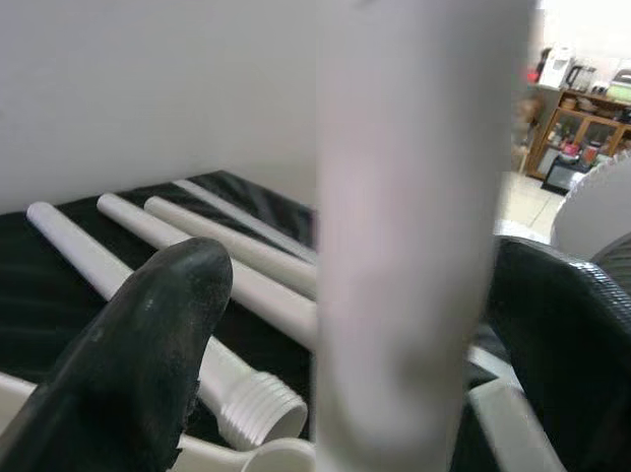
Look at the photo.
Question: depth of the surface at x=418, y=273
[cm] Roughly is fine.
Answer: about 6 cm

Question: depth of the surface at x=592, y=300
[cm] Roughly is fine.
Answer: about 6 cm

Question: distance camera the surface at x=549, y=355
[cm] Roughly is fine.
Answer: about 7 cm

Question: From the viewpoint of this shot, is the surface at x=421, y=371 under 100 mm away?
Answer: yes

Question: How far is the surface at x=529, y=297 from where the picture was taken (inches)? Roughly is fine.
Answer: about 3 in

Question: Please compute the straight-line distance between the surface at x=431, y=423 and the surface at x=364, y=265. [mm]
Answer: about 30 mm

